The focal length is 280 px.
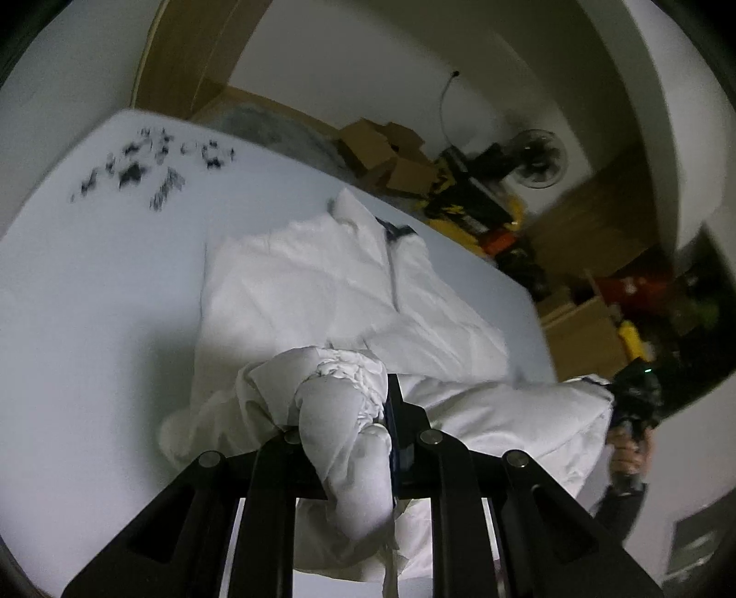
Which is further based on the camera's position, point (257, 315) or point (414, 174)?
point (414, 174)

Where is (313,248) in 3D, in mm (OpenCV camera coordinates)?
(-63, -82, 360)

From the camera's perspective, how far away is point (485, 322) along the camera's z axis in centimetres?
58.8

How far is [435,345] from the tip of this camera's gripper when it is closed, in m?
0.340

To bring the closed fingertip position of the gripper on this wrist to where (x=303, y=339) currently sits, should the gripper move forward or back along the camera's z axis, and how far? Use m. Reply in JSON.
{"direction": "forward", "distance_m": 0.162}

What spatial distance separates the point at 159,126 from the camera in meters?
0.367

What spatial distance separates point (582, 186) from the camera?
5.861ft

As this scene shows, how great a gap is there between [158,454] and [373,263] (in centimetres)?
38.0

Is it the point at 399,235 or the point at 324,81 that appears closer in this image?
the point at 399,235

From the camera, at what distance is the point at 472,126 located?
1.524 metres

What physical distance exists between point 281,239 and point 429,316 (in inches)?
10.84

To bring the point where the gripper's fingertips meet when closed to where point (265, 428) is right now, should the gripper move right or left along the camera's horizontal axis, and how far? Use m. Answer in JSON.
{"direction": "left", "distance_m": 0.037}

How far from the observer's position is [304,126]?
138.2 centimetres

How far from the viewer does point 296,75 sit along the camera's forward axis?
121.2 cm

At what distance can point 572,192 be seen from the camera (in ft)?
6.218

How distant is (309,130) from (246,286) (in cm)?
150.0

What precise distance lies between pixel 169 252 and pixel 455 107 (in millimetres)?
1878

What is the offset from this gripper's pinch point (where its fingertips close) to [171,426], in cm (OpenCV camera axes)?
(-17.5, 7.1, 7.4)

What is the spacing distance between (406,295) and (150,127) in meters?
0.603

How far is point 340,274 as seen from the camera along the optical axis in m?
0.371

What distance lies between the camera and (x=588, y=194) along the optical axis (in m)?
1.727

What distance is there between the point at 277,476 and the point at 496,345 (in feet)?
1.947

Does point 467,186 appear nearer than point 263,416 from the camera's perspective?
No

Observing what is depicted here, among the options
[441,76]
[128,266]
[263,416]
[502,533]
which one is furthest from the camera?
[441,76]

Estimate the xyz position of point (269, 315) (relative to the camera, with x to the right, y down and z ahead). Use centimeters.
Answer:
(-9.4, 0.4, 28.1)

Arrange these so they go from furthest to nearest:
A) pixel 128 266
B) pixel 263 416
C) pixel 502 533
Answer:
pixel 128 266 > pixel 263 416 > pixel 502 533

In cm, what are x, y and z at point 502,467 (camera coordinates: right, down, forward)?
(4.1, 4.5, 6.6)
